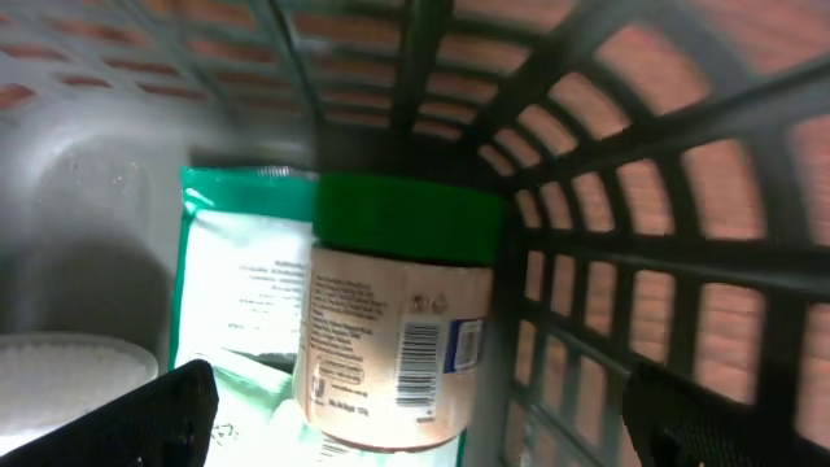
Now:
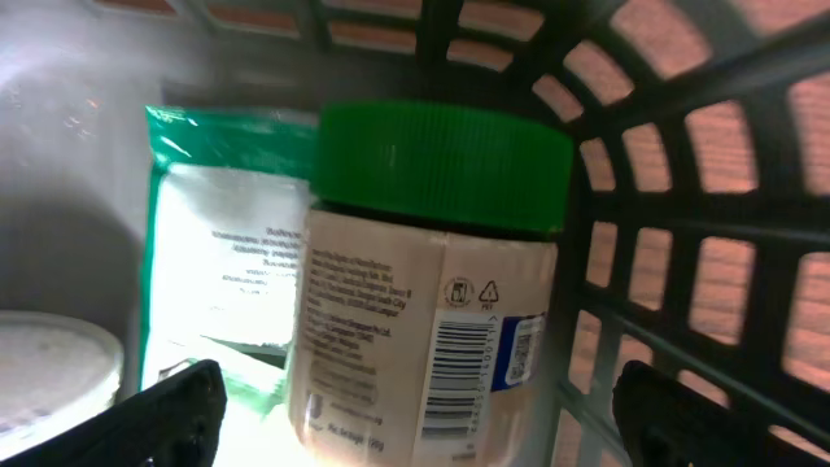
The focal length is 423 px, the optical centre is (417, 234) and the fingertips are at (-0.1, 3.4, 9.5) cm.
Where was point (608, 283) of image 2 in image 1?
[540, 297]
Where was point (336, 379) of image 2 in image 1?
[334, 366]
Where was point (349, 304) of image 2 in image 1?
[343, 313]
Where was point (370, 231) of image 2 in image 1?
[357, 262]
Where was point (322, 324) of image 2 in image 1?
[324, 328]
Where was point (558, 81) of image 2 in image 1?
[494, 148]
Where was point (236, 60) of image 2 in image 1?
[253, 132]
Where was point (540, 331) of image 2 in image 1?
[479, 330]
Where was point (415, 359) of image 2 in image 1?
[389, 349]
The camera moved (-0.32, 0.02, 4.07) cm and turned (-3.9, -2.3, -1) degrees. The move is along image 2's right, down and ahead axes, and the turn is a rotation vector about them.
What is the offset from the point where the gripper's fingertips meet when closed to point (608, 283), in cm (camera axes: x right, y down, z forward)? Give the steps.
In image 1: (540, 297)
Lens distortion: small
Corrected for the turn = (540, 297) rotated by (3.9, 2.3, 1) degrees = (557, 271)
Disparity in x = 557 - 608 = -51 px
Pixels from centre = 557 - 417 = 140 px
Depth = (focal length · move right - pixels from centre · move ahead) / disparity = (423 · (-0.32) - 140 · 4.07) / (-51) = (-135.36 - 569.8) / (-51) = -705.16 / (-51) = 13.8 cm
Right of the camera = (x - centre x) · depth / focal length = (608 - 417) · 13.8 / 423 = 6.2 cm
Down from the camera = (y - centre y) · depth / focal length = (283 - 234) · 13.8 / 423 = 1.6 cm
Offset = (right, down, depth) - fingertips = (6.2, 1.6, 13.8) - (-0.1, 3.4, 9.5) = (6.3, -1.8, 4.3) cm
Is that point where the fingertips would close? no
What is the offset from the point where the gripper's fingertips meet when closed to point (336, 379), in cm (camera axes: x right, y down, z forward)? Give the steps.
In image 1: (334, 366)
Lens distortion: small
Corrected for the turn = (334, 366) rotated by (3.9, 2.3, 1) degrees = (351, 333)
Disparity in y = 333 - 379 = -46 px
Pixels from centre = 333 - 234 = 99 px
Depth = (focal length · move down - pixels from centre · move ahead) / disparity = (423 · 0.02 - 99 · 4.07) / (-46) = (8.46 - 402.93) / (-46) = -394.47 / (-46) = 8.6 cm
Right of the camera = (x - centre x) · depth / focal length = (336 - 417) · 8.6 / 423 = -1.6 cm
Down from the camera = (y - centre y) · depth / focal length = (379 - 234) · 8.6 / 423 = 2.9 cm
Offset = (right, down, depth) - fingertips = (-1.6, 2.9, 8.6) - (-0.1, 3.4, 9.5) = (-1.5, -0.5, -0.9) cm
Is that point where the fingertips would close? yes
